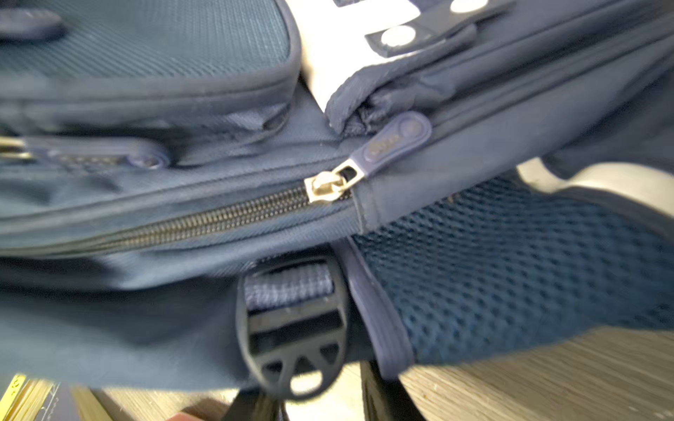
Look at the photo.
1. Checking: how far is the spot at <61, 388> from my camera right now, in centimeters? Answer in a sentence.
From the viewpoint of this photo, the spot at <61, 388> is 22.4 centimeters away.
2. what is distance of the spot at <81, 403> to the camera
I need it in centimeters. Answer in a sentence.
From the lens, the spot at <81, 403> is about 20.8 centimeters away.
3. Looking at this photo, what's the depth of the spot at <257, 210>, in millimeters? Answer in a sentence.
The camera sees the spot at <257, 210> at a depth of 66 millimeters.
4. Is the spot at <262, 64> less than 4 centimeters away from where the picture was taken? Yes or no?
no
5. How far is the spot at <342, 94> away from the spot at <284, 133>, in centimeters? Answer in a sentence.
The segment joining the spot at <342, 94> and the spot at <284, 133> has a length of 2.0 centimeters.
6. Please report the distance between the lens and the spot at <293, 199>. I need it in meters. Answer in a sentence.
From the lens, the spot at <293, 199> is about 0.067 meters away.
